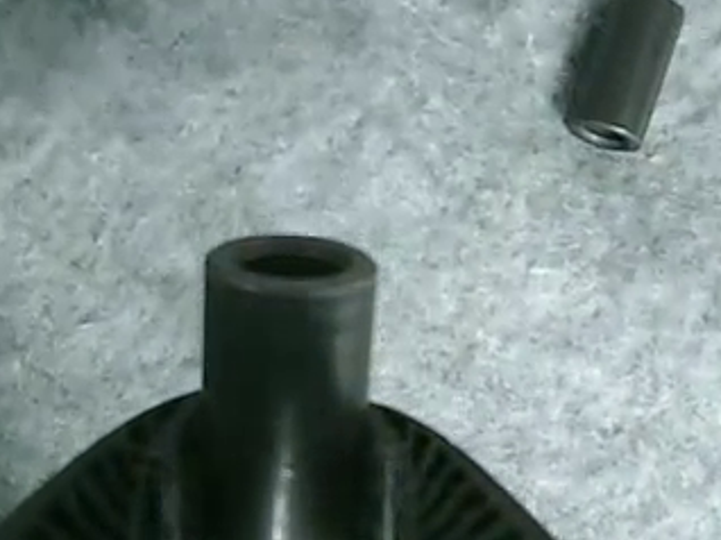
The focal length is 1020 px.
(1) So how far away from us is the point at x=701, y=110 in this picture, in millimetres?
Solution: 252
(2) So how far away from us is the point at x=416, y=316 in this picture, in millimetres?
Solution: 231
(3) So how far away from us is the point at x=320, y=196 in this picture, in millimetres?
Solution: 224
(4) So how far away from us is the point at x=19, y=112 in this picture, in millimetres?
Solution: 207
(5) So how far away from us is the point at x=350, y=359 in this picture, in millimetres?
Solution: 111
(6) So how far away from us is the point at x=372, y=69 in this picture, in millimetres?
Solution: 227
